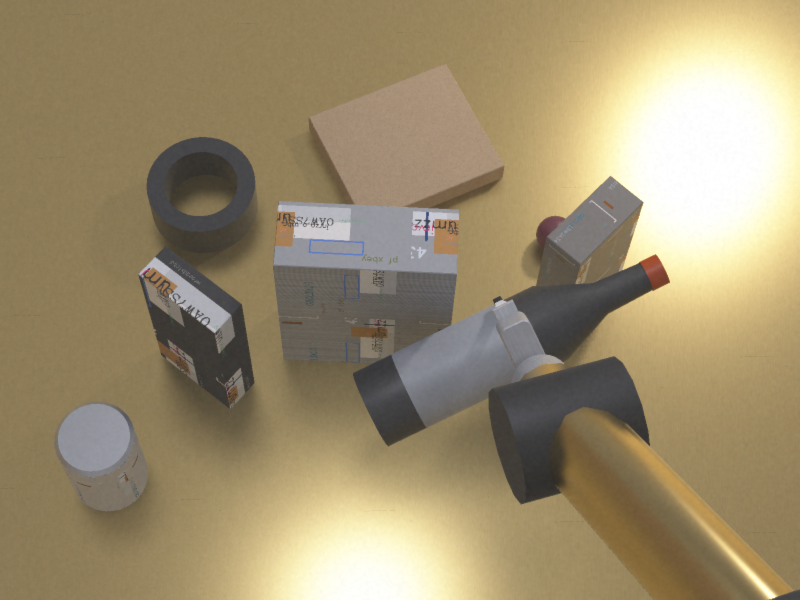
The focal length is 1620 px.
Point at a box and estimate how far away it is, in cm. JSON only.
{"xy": [362, 278], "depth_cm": 147.2}
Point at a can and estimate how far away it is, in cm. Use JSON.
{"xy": [101, 456], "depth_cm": 148.6}
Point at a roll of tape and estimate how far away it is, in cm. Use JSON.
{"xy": [189, 166], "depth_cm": 171.6}
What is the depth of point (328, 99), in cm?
178.3
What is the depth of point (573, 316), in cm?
147.9
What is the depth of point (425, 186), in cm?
170.8
